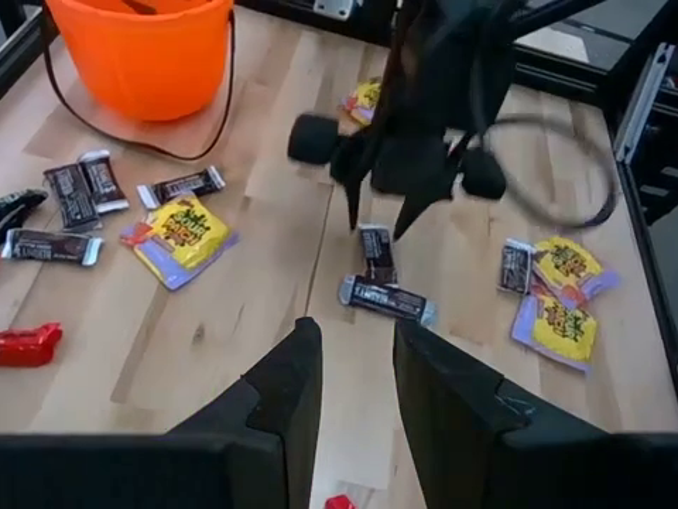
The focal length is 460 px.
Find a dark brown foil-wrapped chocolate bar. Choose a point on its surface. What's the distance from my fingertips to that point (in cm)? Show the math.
Where the fingertips would meet: pixel (360, 339), depth ≈ 11.0 cm
Dark brown foil-wrapped chocolate bar: pixel (33, 245), depth ≈ 38.6 cm
Ahead = object depth - fingertip depth = 38.6 - 11.0 = 27.6 cm
Right of the fingertips ≈ -25.2 cm
Down from the fingertips ≈ -3.1 cm
Distance = sqrt(ahead^2 + right^2 + down^2) = sqrt(27.6^2 + (-25.2)^2 + (-3.1)^2) = 37.5 cm
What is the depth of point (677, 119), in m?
0.663
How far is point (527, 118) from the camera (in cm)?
62.3
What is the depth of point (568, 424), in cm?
6.0
